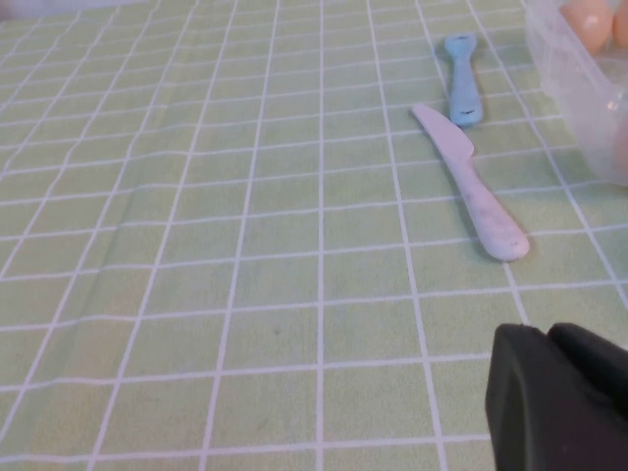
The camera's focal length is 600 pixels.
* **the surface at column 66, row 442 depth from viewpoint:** 27.2 cm
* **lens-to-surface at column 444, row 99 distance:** 46.3 cm
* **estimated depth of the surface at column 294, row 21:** 63.3 cm
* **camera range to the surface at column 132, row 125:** 50.2 cm
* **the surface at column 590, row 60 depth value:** 34.4 cm
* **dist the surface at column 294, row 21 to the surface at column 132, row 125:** 22.9 cm
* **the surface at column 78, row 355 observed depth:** 31.1 cm
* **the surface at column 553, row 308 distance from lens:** 29.2 cm
